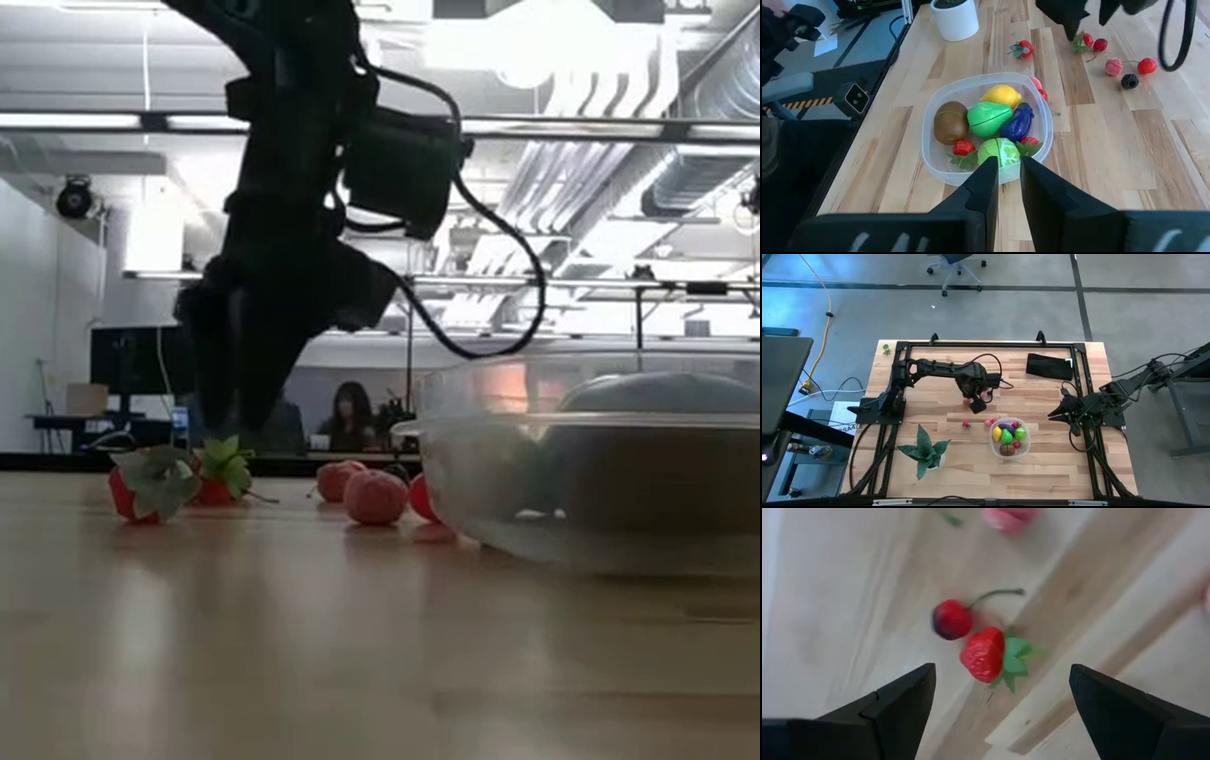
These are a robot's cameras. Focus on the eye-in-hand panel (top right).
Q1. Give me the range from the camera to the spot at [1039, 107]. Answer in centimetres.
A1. 33 cm

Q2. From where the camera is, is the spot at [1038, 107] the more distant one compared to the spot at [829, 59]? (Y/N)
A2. N

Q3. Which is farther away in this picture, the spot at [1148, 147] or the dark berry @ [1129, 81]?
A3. the dark berry @ [1129, 81]

